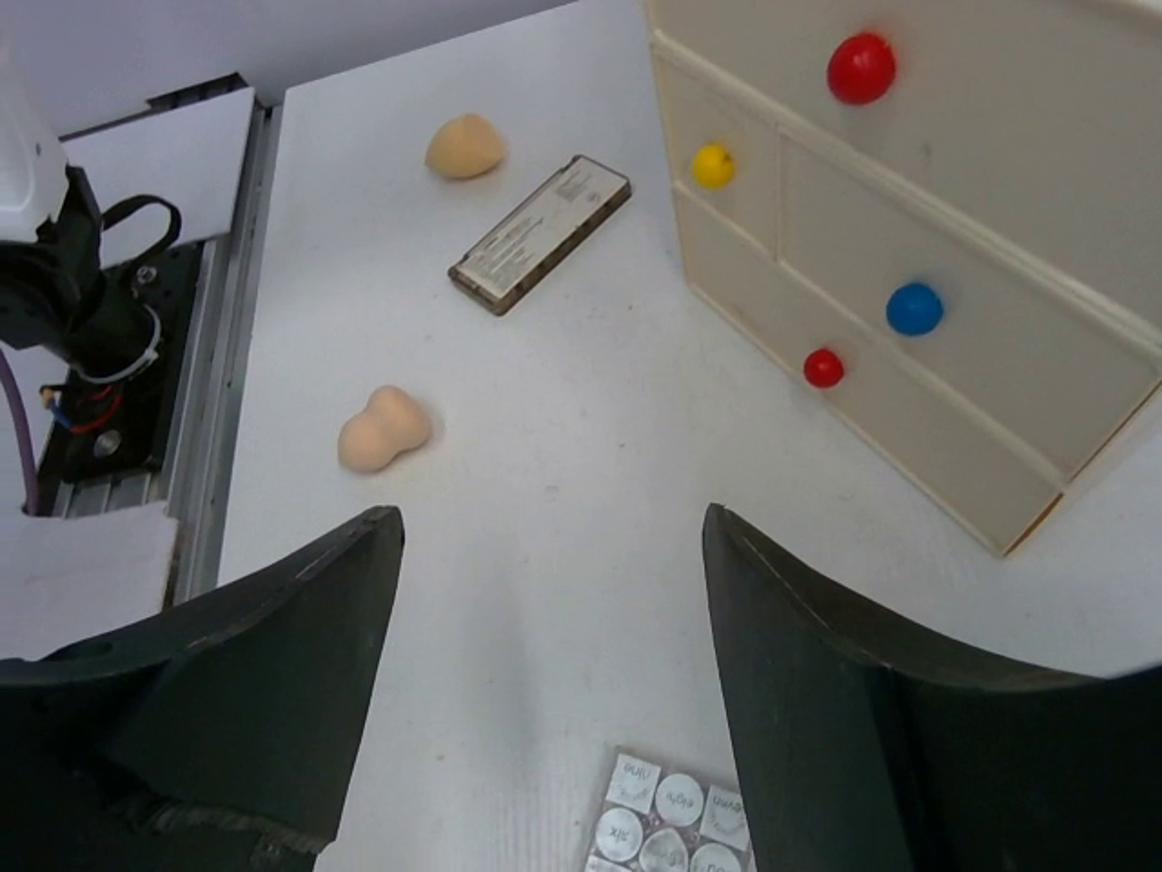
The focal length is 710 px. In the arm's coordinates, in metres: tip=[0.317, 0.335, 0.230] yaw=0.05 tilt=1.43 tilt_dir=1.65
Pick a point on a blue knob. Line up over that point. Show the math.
Blue knob: pixel (914, 307)
Where the gripper would land: (652, 711)
Gap right in the picture ≈ 0.109 m
Gap up in the picture ≈ 0.107 m
Picture right, in the arm's axes = (cos(yaw), sin(yaw)) = (cos(0.05), sin(0.05)) = (0.999, 0.050)
Picture up, in the arm's axes = (-sin(yaw), cos(yaw)) = (-0.050, 0.999)
Move = gap right × picture right + gap up × picture up = 0.109 × (0.999, 0.050) + 0.107 × (-0.050, 0.999) = (0.104, 0.112) m
Goal = tip + move = (0.317, 0.335) + (0.104, 0.112) = (0.421, 0.447) m
Distance to move = √(0.104² + 0.112²) = 0.153 m
Lined up before moving (within 0.02 m)? 0.153 ≥ 0.02, so no
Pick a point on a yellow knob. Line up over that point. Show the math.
Yellow knob: pixel (712, 168)
Where the gripper would land: (652, 711)
Gap right in the picture ≈ 0.048 m
Gap up in the picture ≈ 0.198 m
Picture right, in the arm's axes = (cos(yaw), sin(yaw)) = (cos(0.05), sin(0.05)) = (0.999, 0.050)
Picture up, in the arm's axes = (-sin(yaw), cos(yaw)) = (-0.050, 0.999)
Move = gap right × picture right + gap up × picture up = 0.048 × (0.999, 0.050) + 0.198 × (-0.050, 0.999) = (0.038, 0.200) m
Goal = tip + move = (0.317, 0.335) + (0.038, 0.200) = (0.355, 0.535) m
Distance to move = √(0.038² + 0.200²) = 0.204 m
Lined up before moving (within 0.02 m)? 0.204 ≥ 0.02, so no
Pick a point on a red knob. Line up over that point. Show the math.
Red knob: pixel (861, 71)
Where the gripper would land: (652, 711)
Gap right in the picture ≈ 0.087 m
Gap up in the picture ≈ 0.134 m
Picture right, in the arm's axes = (cos(yaw), sin(yaw)) = (cos(0.05), sin(0.05)) = (0.999, 0.050)
Picture up, in the arm's axes = (-sin(yaw), cos(yaw)) = (-0.050, 0.999)
Move = gap right × picture right + gap up × picture up = 0.087 × (0.999, 0.050) + 0.134 × (-0.050, 0.999) = (0.080, 0.138) m
Goal = tip + move = (0.317, 0.335) + (0.080, 0.138) = (0.397, 0.473) m
Distance to move = √(0.080² + 0.138²) = 0.160 m
Lined up before moving (within 0.02 m)? 0.160 ≥ 0.02, so no
